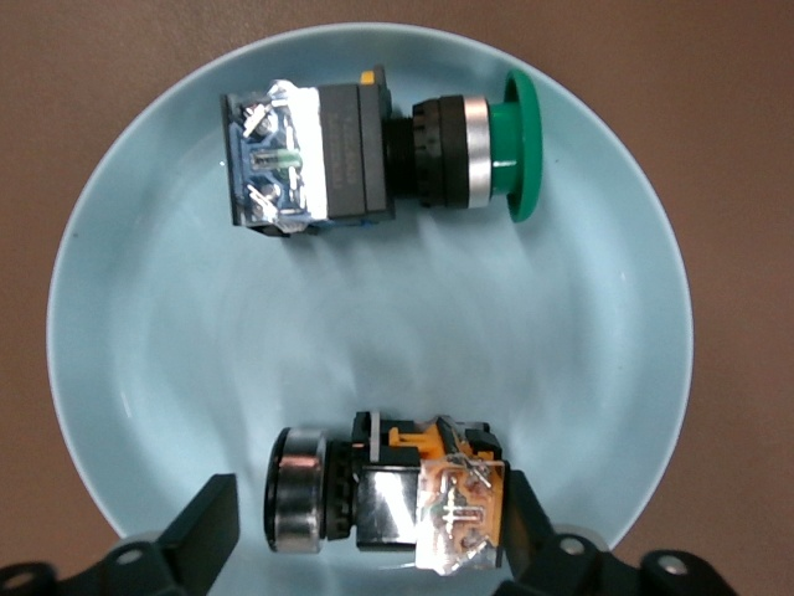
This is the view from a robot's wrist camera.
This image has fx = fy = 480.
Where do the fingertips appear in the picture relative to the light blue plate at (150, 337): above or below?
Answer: below
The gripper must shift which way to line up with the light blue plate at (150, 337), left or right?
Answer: left
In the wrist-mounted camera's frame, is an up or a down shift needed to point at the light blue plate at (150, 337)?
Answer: up
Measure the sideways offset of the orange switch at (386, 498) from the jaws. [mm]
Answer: right: 6 millimetres
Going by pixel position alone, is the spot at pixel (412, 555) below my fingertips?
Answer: yes
